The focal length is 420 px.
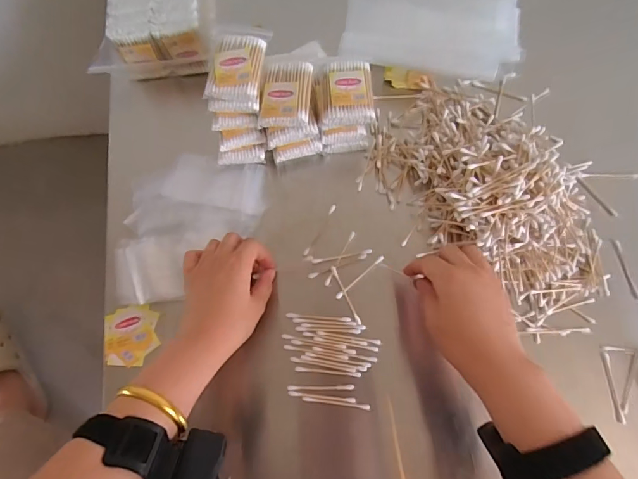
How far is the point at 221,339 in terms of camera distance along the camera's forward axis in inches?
15.34

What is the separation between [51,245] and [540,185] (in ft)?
3.268

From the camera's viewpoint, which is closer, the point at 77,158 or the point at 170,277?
the point at 170,277

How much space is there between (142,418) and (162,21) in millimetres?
435

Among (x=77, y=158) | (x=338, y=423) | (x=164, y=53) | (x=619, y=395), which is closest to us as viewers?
(x=619, y=395)

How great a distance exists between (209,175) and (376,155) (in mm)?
208

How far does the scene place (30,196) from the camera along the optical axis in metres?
0.965

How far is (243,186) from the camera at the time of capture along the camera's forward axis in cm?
51.0

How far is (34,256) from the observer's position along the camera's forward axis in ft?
3.142

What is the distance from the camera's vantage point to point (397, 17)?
0.551 m

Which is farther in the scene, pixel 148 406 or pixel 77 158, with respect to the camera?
pixel 77 158

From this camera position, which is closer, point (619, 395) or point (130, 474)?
point (130, 474)

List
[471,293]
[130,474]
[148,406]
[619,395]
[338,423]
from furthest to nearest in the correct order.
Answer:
[338,423]
[619,395]
[471,293]
[148,406]
[130,474]

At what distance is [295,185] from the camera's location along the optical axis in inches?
20.98

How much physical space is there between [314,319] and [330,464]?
0.463 m

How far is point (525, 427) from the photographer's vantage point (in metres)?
0.302

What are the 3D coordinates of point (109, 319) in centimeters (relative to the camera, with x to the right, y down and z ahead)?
(-23.8, 9.1, 48.0)

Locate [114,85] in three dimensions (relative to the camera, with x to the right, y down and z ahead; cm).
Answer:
(-27.0, -20.2, 55.6)

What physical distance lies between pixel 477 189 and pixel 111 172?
43.9 centimetres

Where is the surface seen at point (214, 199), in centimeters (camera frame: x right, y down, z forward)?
(-12.6, -4.9, 51.0)

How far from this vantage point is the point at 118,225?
505mm

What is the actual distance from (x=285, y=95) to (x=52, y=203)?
781 millimetres

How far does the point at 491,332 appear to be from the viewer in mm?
338
